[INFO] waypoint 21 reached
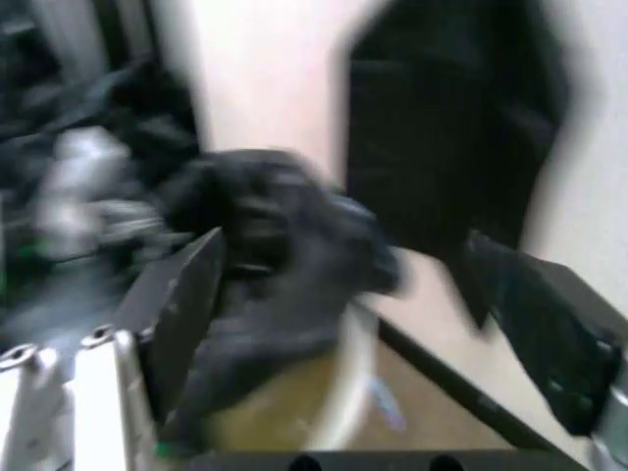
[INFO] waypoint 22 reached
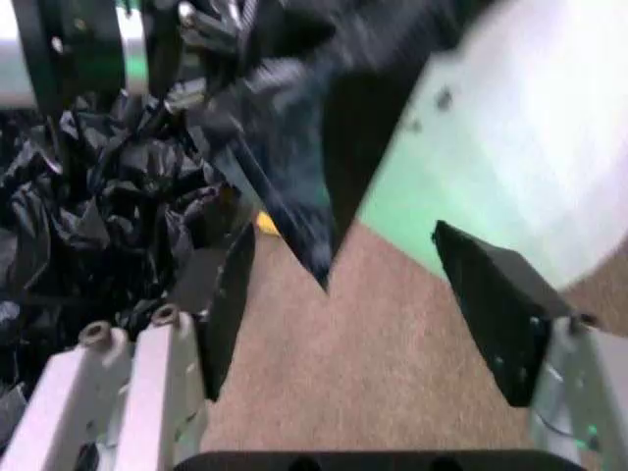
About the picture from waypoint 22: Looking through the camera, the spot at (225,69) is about 23.4 centimeters away.
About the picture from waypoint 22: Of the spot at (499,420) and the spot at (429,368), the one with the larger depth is the spot at (429,368).
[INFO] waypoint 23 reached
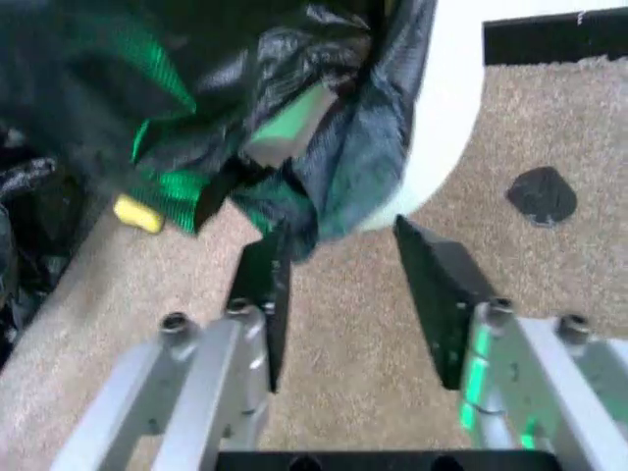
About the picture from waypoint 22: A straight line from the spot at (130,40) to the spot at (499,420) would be 37.7 centimeters long.
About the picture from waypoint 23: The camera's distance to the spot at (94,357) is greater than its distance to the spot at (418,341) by 15.0 centimeters.
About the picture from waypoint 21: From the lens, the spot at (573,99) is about 27.4 centimeters away.
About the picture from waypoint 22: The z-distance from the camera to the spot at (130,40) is 18.9 centimeters.
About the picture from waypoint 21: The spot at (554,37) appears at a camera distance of 27.9 centimeters.
